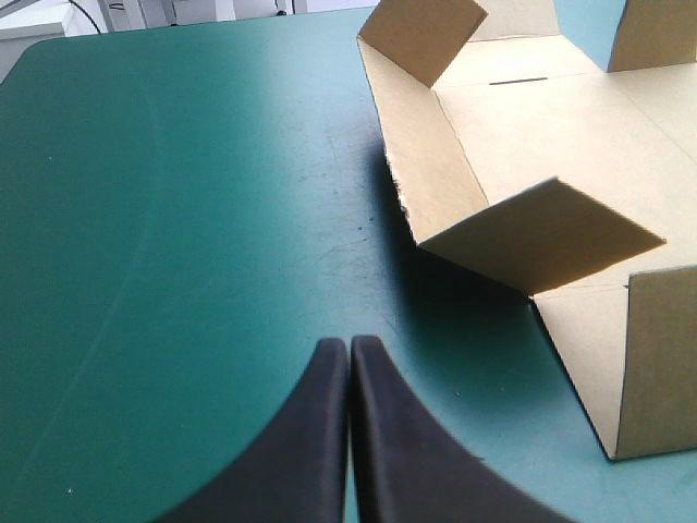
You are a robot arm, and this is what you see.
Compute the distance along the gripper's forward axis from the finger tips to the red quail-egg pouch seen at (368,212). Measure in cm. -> Not in view
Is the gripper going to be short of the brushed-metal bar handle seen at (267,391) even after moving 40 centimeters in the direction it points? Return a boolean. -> No brushed-metal bar handle in this image
